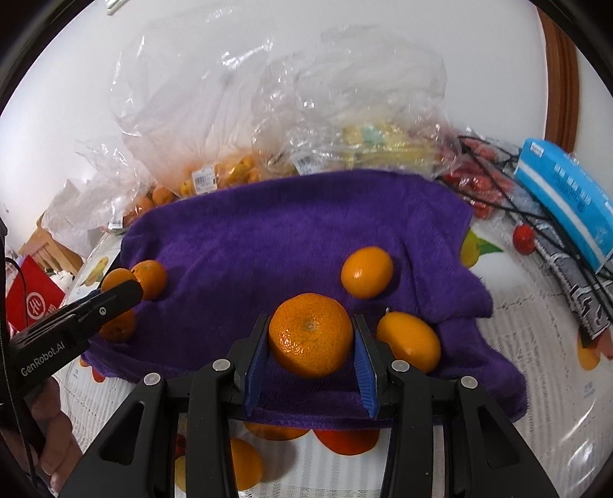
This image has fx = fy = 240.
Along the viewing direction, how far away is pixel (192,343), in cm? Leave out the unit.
15.6
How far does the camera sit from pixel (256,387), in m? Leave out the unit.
0.075
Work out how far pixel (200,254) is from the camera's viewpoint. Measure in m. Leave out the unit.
0.227
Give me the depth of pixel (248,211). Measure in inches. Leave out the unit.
9.8
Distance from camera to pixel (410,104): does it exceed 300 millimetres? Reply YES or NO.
NO
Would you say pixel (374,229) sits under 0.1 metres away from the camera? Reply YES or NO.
NO
